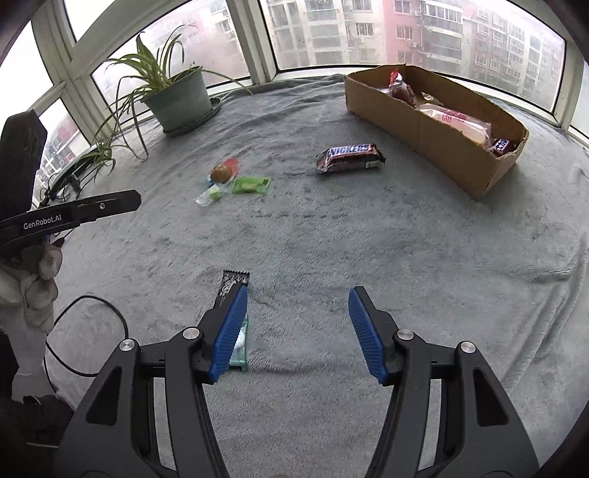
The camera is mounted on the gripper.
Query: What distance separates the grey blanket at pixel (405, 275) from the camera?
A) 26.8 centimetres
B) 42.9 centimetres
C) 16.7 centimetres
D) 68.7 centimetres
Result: C) 16.7 centimetres
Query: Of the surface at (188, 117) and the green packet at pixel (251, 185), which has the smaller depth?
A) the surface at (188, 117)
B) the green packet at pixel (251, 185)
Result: B) the green packet at pixel (251, 185)
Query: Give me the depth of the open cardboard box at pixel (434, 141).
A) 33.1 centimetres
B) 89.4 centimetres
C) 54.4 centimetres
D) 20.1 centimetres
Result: D) 20.1 centimetres
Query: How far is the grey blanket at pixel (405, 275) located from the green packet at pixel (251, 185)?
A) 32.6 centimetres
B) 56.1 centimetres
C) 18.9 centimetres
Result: C) 18.9 centimetres
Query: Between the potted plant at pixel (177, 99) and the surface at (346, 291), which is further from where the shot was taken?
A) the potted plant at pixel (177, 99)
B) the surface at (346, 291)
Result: A) the potted plant at pixel (177, 99)
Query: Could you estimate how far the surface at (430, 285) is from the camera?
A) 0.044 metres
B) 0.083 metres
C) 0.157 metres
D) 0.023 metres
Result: C) 0.157 metres
